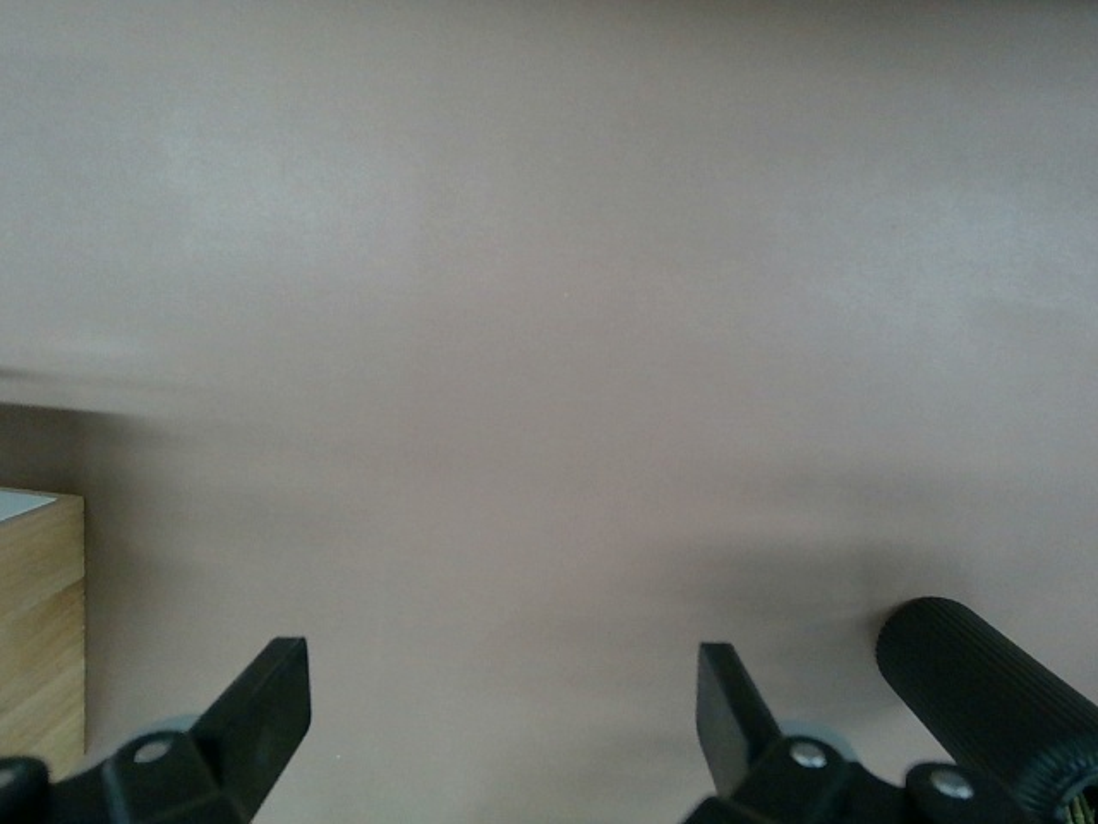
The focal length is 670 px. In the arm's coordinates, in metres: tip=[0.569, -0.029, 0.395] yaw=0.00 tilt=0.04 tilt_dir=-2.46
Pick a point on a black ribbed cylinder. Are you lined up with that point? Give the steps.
Black ribbed cylinder: pixel (980, 685)
Going straight down, the gripper lands at: (549, 421)
Gap right in the image ≈ 0.300 m
Gap up in the image ≈ -0.171 m
Image right, in the arm's axes = (cos(yaw), sin(yaw)) = (cos(0.00), sin(0.00)) = (1.000, 0.000)
Image up, in the arm's axes = (-sin(yaw), cos(yaw)) = (0.000, 1.000)
Move = gap right · image right + gap up · image up = 0.300 · (1.000, 0.000) + (-0.171) · (0.000, 1.000) = (0.300, -0.171) m
New position = tip + move = (0.569, -0.029) + (0.300, -0.171) = (0.869, -0.200) m
Length of the move = √(0.300² + (-0.171)²) = 0.345 m
Lined up (within 0.02 m)? 0.345 ≥ 0.02, so no
